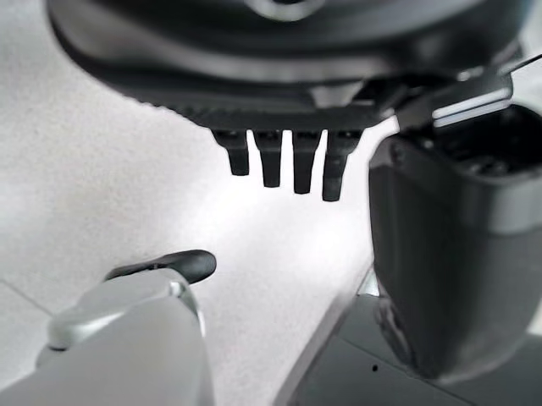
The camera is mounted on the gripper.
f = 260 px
Would you say the spot at (205, 275) sits under 1200 mm away from the camera? Reply YES or NO.
YES
is the spot at (357, 103) behind the spot at (337, 194) depth-wise
Reply YES or NO.
NO
farther from camera: the spot at (190, 96) than the spot at (107, 232)? Reply YES or NO.
NO
How far from the camera would you say the spot at (208, 245) is? A rough figure will do.
518 mm
